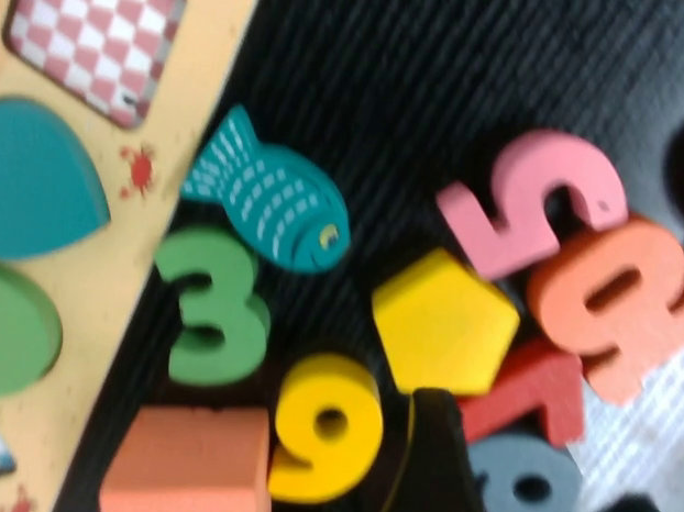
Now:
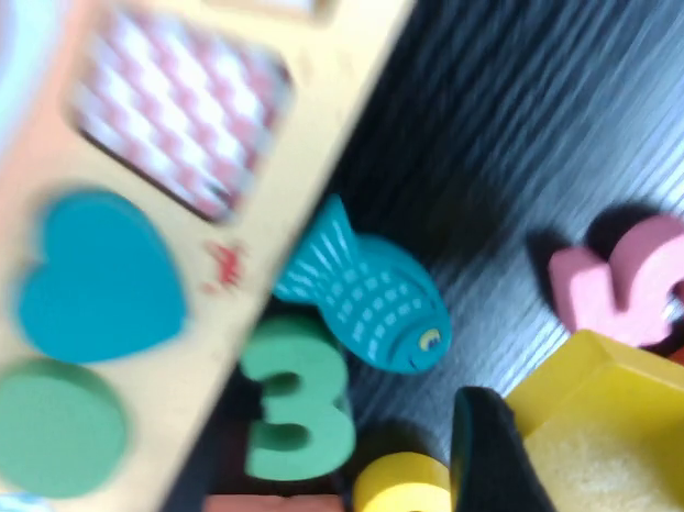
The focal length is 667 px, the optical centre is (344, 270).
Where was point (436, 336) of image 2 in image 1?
[334, 233]
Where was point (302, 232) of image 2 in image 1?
[207, 137]
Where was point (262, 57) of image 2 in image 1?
out of view
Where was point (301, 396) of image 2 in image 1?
[213, 294]
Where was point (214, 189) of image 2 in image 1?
[126, 99]
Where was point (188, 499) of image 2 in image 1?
[120, 408]
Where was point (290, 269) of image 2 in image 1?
[195, 170]
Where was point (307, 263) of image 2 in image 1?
[209, 162]
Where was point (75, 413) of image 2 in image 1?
[6, 309]
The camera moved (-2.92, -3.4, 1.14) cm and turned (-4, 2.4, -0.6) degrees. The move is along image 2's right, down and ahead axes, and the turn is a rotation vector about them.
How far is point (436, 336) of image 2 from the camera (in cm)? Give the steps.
In image 1: (334, 233)
Lens distortion: small
With the camera's turn undone = (334, 233) rotated by (4, -2.4, 0.6) degrees = (306, 186)
Parallax in y = 186 - 336 = -150 px
Pixels from centre = 186 - 270 = -84 px
Depth = (focal length * move down - pixels from centre * move ahead) / parallax = (667 * (-3.4) - (-84) * 1.14) / (-150) = (-2267.8 - (-95.76)) / (-150) = -2172.04 / (-150) = 14.5 cm
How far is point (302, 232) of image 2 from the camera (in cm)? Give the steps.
In image 1: (207, 137)
Lens distortion: small
With the camera's turn undone = (207, 137) rotated by (4, -2.4, 0.6) degrees = (177, 85)
Parallax in y = 85 - 232 = -147 px
Pixels from centre = 85 - 270 = -185 px
Depth = (focal length * move down - pixels from centre * move ahead) / parallax = (667 * (-3.4) - (-185) * 1.14) / (-147) = (-2267.8 - (-210.9)) / (-147) = -2056.9 / (-147) = 14.0 cm
